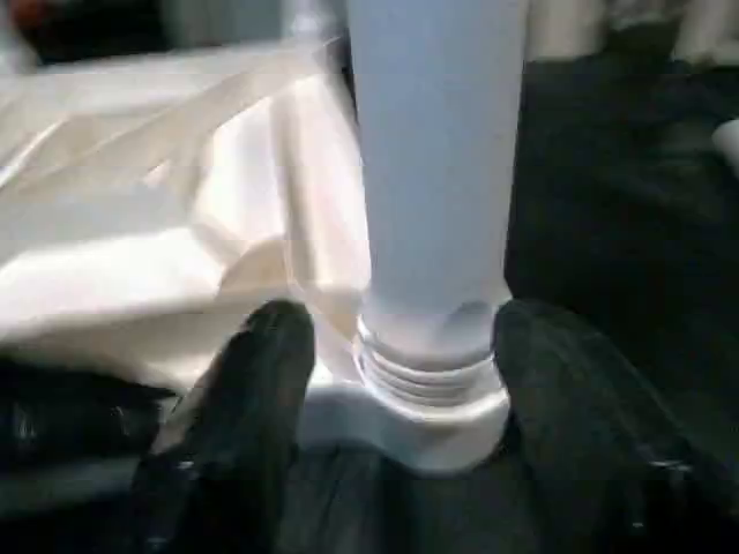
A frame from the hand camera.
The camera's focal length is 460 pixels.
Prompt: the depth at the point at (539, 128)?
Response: 350 mm, roughly.

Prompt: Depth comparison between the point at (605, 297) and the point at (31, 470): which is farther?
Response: It's the point at (605, 297).

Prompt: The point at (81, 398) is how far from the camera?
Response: 171 mm from the camera.

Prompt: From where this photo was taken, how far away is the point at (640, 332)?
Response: It's about 181 mm away.

